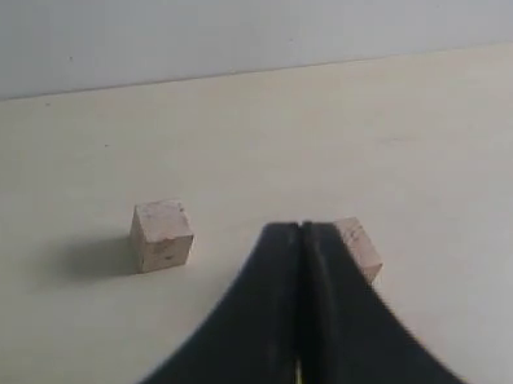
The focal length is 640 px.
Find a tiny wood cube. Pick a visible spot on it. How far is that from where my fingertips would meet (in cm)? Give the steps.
Where the fingertips would meet: at (308, 269), depth ≈ 12.0 cm
Tiny wood cube: at (355, 233), depth ≈ 54.7 cm
Forward = object depth - fingertip depth = 54.7 - 12.0 = 42.7 cm
Right of the fingertips ≈ 4.7 cm
Down from the fingertips ≈ 8.3 cm
Distance = sqrt(forward^2 + right^2 + down^2) = sqrt(42.7^2 + 4.7^2 + 8.3^2) = 43.8 cm
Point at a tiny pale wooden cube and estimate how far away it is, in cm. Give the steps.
Pixel: (162, 235)
Edges: (154, 202), (167, 267)
Apparent span = sqrt((167 - 154)^2 + (267 - 202)^2) = 66 px
Physical span ≈ 5.4 cm
Depth = focal length * physical span / apparent span = 640 * 5.4 / 66 = 52.4 cm
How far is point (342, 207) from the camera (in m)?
0.634
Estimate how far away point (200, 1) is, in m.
0.654
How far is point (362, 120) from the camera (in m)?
0.746
